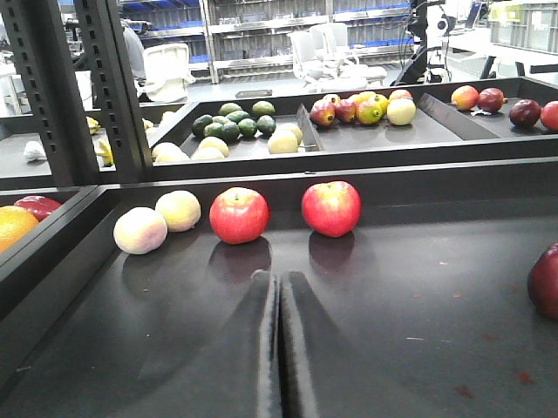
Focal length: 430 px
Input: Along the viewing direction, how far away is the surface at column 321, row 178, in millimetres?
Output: The depth is 807 millimetres.
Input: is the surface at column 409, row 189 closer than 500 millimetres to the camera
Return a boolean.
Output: False
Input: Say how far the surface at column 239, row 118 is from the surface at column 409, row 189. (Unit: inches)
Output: Looks like 30.4 inches.
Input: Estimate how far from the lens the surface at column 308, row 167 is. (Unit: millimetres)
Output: Roughly 920 millimetres.
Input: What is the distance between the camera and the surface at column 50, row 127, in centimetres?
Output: About 83.7 centimetres.
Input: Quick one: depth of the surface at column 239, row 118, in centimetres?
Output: Depth: 144.1 centimetres.
